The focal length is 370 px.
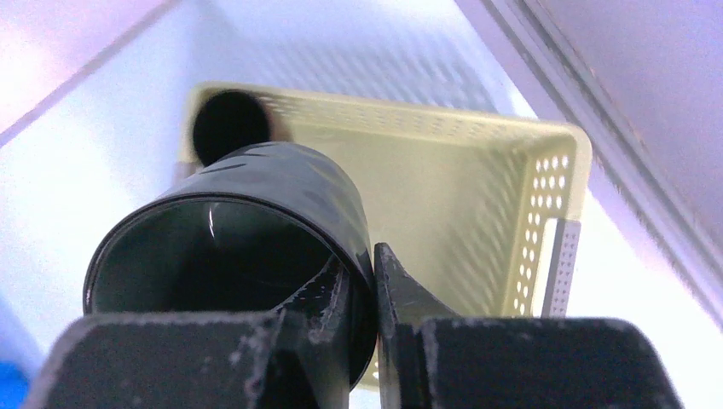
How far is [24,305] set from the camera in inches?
15.64

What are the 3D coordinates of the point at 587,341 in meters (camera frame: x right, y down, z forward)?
(0.020, 0.012, 0.032)

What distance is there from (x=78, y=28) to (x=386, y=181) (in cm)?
33.5

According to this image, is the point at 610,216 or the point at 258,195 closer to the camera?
the point at 258,195

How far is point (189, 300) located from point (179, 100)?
29.5 centimetres

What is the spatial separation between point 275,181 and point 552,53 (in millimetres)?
351

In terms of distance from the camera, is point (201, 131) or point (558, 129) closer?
point (558, 129)

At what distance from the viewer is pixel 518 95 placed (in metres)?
0.33

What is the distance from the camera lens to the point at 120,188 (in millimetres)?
382

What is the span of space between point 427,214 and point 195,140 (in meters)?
0.20

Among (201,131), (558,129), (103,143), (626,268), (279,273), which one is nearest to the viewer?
(279,273)

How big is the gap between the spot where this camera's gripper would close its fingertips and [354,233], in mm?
29

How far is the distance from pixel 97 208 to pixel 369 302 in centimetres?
41.4

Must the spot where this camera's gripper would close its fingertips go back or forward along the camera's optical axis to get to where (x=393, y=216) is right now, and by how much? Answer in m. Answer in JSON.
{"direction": "forward", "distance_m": 0.194}

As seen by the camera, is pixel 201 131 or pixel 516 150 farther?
pixel 516 150

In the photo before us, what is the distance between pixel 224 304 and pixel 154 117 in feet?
0.99

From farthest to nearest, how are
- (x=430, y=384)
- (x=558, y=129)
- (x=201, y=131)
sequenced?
(x=201, y=131) > (x=558, y=129) > (x=430, y=384)

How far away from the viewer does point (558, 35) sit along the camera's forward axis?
0.36 metres

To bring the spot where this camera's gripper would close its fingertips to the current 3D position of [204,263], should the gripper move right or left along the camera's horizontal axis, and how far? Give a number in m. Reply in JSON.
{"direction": "left", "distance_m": 0.068}

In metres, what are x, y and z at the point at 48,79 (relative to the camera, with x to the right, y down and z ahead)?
(-0.331, -0.133, 0.381)

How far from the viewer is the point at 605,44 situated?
0.34m

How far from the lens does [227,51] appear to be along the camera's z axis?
36.6 cm

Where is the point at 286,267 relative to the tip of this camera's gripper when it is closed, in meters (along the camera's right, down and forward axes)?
(-0.035, 0.011, 0.017)

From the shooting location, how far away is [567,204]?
0.823ft

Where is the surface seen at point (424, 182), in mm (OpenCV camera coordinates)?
(56, -22, 340)

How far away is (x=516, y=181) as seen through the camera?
0.33m

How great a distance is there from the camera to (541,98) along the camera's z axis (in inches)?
13.61
